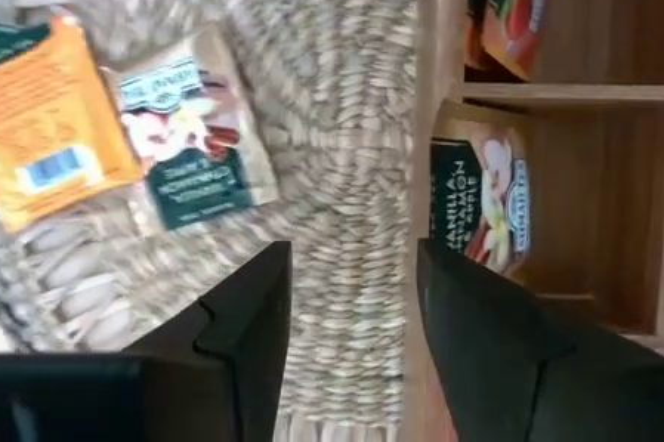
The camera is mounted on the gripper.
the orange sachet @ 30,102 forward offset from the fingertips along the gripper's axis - 10.1cm
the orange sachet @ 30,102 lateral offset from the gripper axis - Left by 12.9cm
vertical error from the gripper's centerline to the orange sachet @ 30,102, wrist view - Up by 1.8cm
